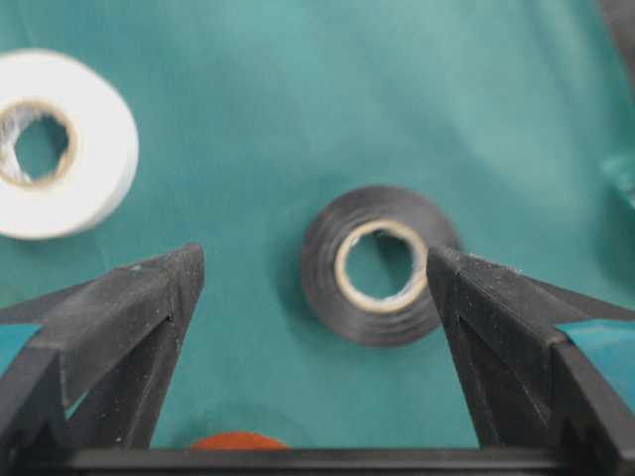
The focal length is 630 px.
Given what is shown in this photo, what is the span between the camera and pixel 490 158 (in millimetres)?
279

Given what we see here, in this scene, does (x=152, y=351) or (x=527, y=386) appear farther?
(x=152, y=351)

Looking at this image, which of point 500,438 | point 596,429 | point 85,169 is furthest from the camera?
point 85,169

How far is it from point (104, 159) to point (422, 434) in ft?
0.589

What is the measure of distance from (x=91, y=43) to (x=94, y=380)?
216 mm

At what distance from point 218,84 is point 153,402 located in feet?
0.585

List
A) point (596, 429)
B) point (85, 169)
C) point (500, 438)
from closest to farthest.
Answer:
1. point (596, 429)
2. point (500, 438)
3. point (85, 169)

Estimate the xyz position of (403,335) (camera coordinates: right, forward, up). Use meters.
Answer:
(0.039, 0.259, -0.042)

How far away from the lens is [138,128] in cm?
28.0

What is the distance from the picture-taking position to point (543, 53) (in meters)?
0.280

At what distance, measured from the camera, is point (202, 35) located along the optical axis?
11.08 inches

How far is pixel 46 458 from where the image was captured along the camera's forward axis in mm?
90

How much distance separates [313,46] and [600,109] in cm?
13.0

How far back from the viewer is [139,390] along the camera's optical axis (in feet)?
0.432

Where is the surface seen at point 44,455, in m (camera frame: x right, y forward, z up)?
(-0.038, 0.090, -0.032)

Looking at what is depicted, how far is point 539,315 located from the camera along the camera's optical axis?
104 millimetres

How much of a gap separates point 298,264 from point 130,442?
0.159m

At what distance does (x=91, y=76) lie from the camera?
26.1 cm

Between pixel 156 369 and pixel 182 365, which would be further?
pixel 182 365

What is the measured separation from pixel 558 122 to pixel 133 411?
22.6 cm

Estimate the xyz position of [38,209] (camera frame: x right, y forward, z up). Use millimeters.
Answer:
(-112, 260, 10)

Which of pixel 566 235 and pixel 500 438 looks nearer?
pixel 500 438

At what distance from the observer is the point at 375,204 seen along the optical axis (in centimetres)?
26.3
